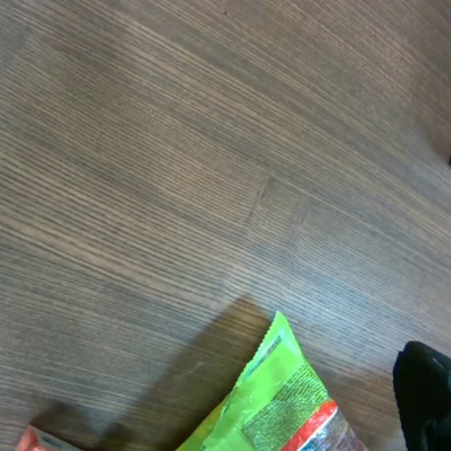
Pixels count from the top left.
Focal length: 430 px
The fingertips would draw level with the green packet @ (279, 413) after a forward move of 107 millimeters.
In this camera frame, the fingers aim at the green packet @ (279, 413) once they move down.
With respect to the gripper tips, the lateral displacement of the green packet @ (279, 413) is 58 millimeters to the right.
